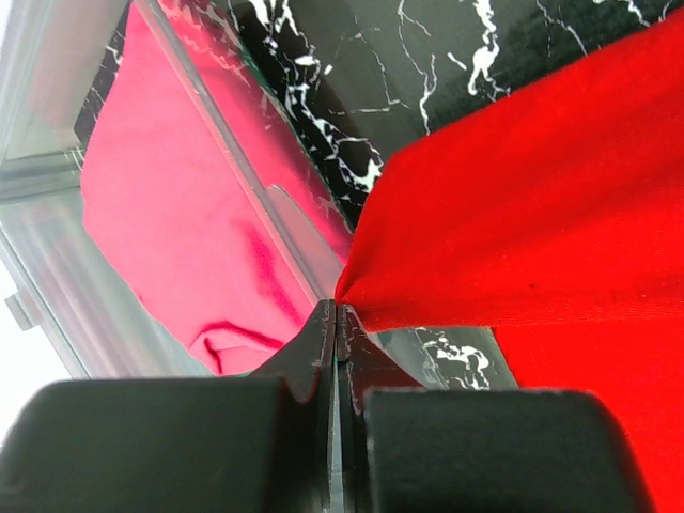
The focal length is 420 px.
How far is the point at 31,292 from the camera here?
362 millimetres

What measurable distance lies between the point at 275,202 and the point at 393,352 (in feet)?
0.485

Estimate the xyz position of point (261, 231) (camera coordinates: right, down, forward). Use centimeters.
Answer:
(-4.7, -1.7, 23.8)

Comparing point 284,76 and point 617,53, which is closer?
point 617,53

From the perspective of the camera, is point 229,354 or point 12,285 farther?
point 12,285

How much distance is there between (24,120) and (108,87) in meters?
0.070

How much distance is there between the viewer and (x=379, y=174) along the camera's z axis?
239mm

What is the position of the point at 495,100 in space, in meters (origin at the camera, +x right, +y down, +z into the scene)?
(0.071, -0.075, 0.194)

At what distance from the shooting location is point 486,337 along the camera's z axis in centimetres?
23.8

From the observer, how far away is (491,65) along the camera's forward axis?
190 millimetres

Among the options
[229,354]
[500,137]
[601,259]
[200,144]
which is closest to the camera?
[601,259]

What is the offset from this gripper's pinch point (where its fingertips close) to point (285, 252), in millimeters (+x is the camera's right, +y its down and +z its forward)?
(-22, -22, 25)

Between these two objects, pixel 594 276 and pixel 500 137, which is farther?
pixel 500 137

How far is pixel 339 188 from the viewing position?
0.257 metres

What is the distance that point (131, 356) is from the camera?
39.5 centimetres

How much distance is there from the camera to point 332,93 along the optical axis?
0.238 m

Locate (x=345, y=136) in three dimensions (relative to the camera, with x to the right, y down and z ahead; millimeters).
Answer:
(1, -72, 243)

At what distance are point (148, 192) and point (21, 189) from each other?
0.189 meters

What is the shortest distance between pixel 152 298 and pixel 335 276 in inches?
8.83

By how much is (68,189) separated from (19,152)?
54 mm

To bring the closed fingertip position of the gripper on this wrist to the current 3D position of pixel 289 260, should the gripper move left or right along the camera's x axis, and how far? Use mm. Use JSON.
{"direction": "left", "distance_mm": 21}

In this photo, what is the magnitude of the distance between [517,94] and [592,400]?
18.0cm

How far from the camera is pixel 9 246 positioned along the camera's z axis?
1.195ft

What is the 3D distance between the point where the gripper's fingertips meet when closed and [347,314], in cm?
2.1

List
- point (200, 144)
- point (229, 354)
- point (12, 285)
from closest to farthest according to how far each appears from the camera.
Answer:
point (200, 144), point (229, 354), point (12, 285)

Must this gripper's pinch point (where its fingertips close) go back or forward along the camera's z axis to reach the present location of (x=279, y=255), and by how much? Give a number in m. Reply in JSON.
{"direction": "forward", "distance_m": 0.094}

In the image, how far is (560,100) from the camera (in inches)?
6.68
